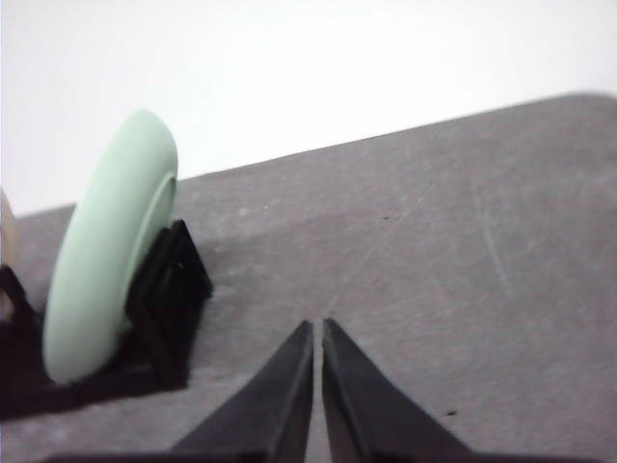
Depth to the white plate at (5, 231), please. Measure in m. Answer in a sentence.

The depth of the white plate at (5, 231) is 0.385 metres.

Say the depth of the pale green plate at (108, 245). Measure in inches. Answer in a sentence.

Looking through the camera, the pale green plate at (108, 245) is about 9.5 inches away.

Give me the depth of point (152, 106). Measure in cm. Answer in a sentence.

Seen from the camera, point (152, 106) lies at a depth of 69.2 centimetres.

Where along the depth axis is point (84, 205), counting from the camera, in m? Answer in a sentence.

In camera coordinates, point (84, 205) has a depth of 0.234 metres.

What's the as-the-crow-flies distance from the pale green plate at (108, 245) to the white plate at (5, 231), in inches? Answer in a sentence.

Between the pale green plate at (108, 245) and the white plate at (5, 231), the distance is 8.5 inches.

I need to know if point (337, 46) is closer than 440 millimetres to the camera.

no

